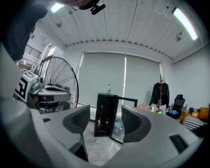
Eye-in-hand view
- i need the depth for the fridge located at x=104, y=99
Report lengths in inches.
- 44.1 in
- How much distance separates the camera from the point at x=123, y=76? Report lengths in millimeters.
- 1866 mm
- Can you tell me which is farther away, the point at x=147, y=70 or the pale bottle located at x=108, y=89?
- The point at x=147, y=70
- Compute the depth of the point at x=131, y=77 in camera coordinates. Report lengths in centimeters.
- 182.5 cm
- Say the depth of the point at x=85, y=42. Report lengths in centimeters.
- 197.2 cm
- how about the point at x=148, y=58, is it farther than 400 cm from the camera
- No
